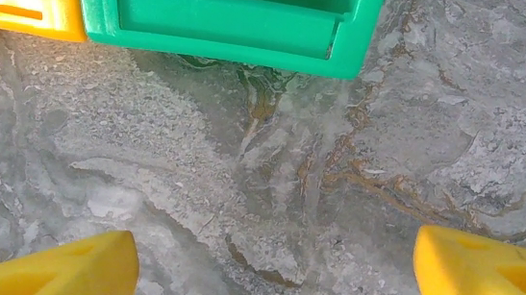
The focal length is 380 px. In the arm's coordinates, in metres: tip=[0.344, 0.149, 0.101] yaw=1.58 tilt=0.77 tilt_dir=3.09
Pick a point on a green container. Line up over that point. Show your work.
Green container: at (224, 23)
Going straight down, the gripper lands at: (266, 240)
Gap right in the image ~ -0.018 m
Gap up in the image ~ 0.087 m
Image right, in the arm's axes = (cos(yaw), sin(yaw)) = (cos(1.58), sin(1.58)) = (-0.009, 1.000)
Image up, in the arm's axes = (-sin(yaw), cos(yaw)) = (-1.000, -0.009)
Move = gap right * image right + gap up * image up = -0.018 * (-0.009, 1.000) + 0.087 * (-1.000, -0.009) = (-0.087, -0.019) m
New position = tip + move = (0.344, 0.149) + (-0.087, -0.019) = (0.257, 0.130) m
Length of the move = sqrt((-0.087)**2 + (-0.019)**2) = 0.089 m
Lined up before moving (within 0.02 m)? 0.089 >= 0.02, so no
